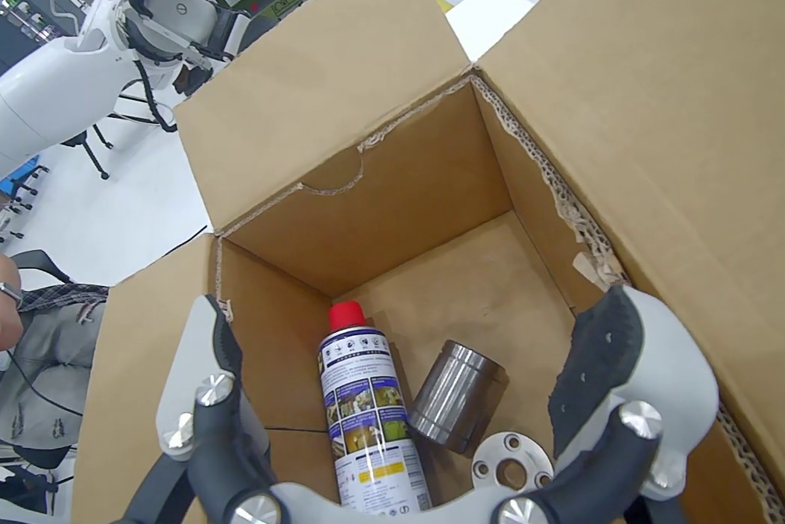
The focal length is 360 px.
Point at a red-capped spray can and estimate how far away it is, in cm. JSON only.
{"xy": [374, 404], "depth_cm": 26.7}
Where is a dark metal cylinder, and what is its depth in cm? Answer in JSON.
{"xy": [455, 395], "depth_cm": 25.8}
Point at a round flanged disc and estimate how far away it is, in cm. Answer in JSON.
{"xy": [512, 465], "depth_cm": 25.3}
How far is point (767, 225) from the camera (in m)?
0.105
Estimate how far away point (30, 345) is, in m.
0.729
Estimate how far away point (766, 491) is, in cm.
9.4
